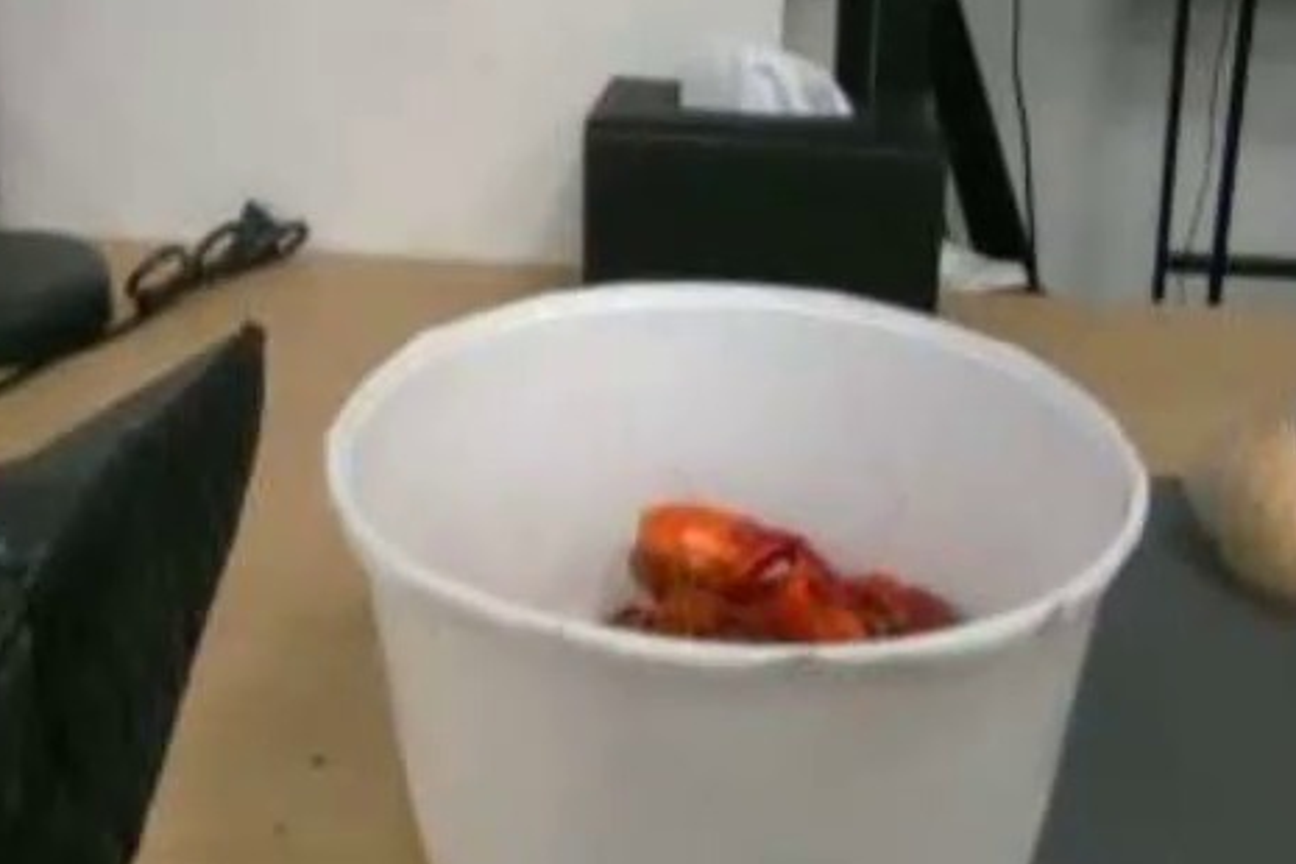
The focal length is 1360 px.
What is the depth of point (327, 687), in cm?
47.2
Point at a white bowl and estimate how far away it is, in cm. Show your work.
Location: (717, 837)
Endpoints: (342, 520), (1058, 759)
Size in pixels = √((1058 − 342)² + (759 − 520)²) = 755 px
Physical size ≈ 18.6 cm
Depth = focal length × physical size ÷ size in pixels = 1360 × 18.6 ÷ 755 = 33.5 cm
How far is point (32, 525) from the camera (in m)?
0.092
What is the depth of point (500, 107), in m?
0.870
